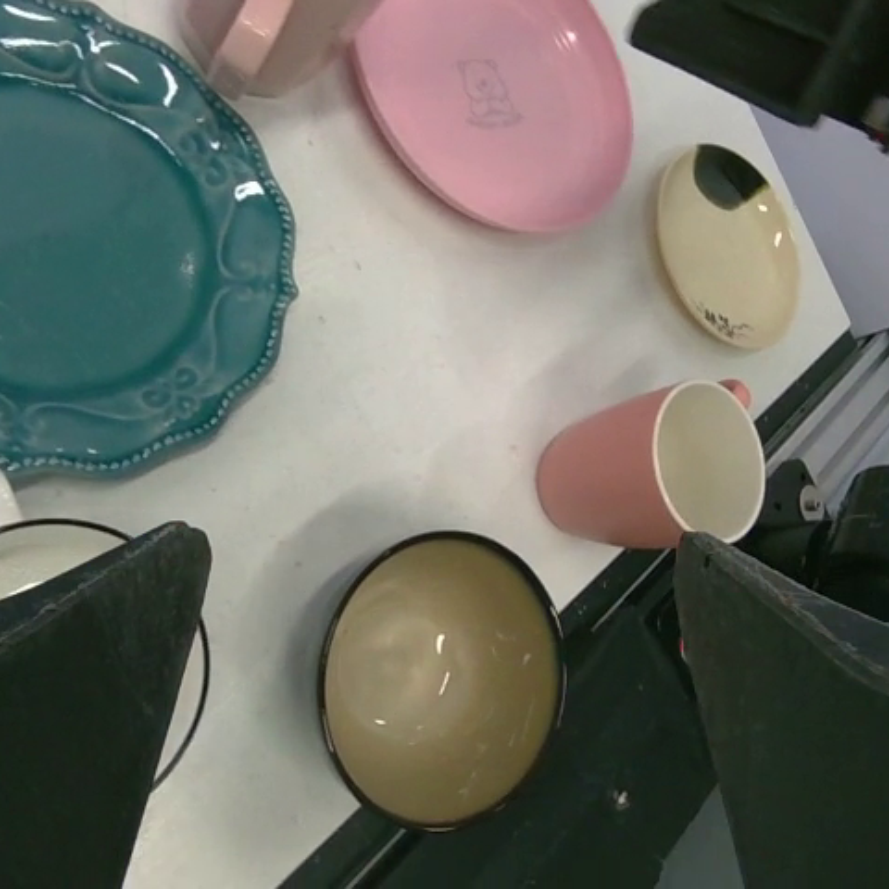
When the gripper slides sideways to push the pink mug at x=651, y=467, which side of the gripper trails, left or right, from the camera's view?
left
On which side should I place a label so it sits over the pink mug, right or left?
right
